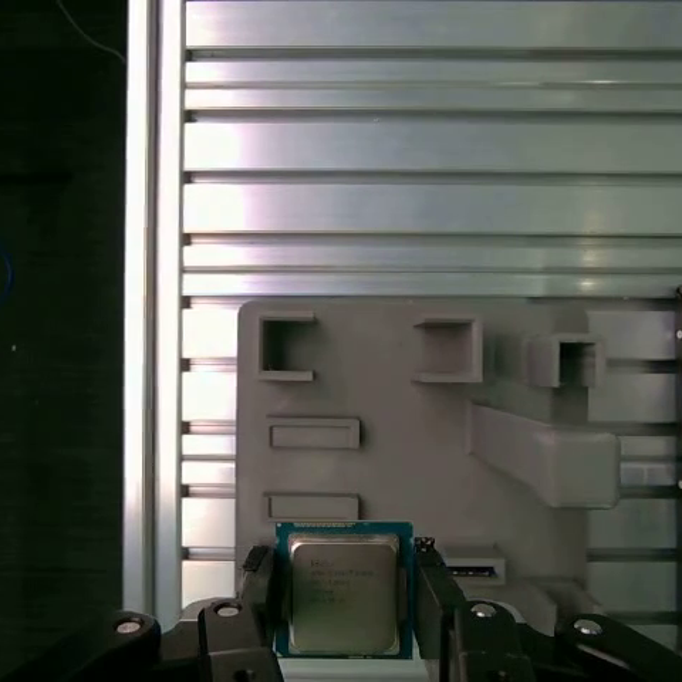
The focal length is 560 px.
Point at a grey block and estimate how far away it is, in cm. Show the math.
Position in the image: (571, 468)
Edge pixels: (537, 494), (551, 426)
Size in the image = sqrt((551 - 537)**2 + (494 - 426)**2) = 69 px
Physical size ~ 2.7 cm
Distance = focal length * physical size / size in the image = 560 * 2.7 / 69 = 21.9 cm
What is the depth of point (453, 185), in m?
0.357
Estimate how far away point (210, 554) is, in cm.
35.6
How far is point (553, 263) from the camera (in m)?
0.356
